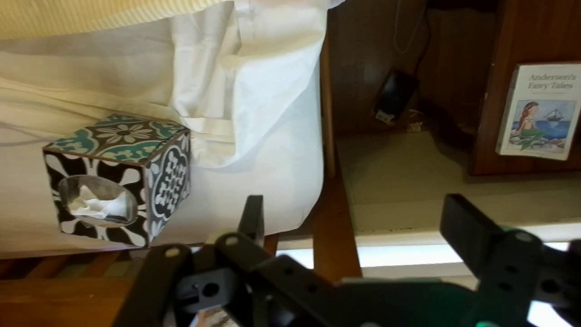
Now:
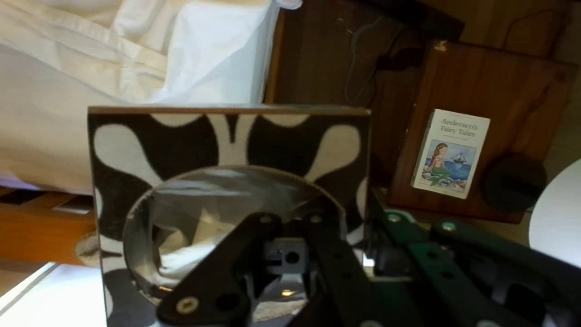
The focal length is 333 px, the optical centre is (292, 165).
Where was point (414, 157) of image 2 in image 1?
[498, 123]
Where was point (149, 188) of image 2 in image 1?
moved
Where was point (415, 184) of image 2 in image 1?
[501, 151]
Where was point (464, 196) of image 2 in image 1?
[563, 157]
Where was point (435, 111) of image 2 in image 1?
[520, 67]
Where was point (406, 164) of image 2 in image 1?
[489, 131]
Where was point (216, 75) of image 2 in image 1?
[282, 121]
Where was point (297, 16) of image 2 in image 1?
out of view
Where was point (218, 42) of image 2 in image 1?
[279, 92]
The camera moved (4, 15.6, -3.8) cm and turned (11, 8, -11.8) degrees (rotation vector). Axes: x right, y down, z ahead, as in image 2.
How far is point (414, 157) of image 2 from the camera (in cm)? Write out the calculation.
Same point in image 1: (498, 123)
Lens distortion: small
With the camera's turn undone = (498, 123) rotated by (-11, -8, 11.8) degrees = (437, 223)
Parallax in y = 223 - 157 = 66 px
Pixels from centre = 223 - 165 = 58 px
Depth = (focal length · move down - pixels from centre · move ahead) / parallax = (333 · 15.6 - 58 · (-3.8)) / 66 = (5194.8 - (-220.4)) / 66 = 5415.2 / 66 = 82.0 cm
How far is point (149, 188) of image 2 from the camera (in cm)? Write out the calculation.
Same point in image 1: it moved, so can't triangulate
Depth ≈ 12.8 cm
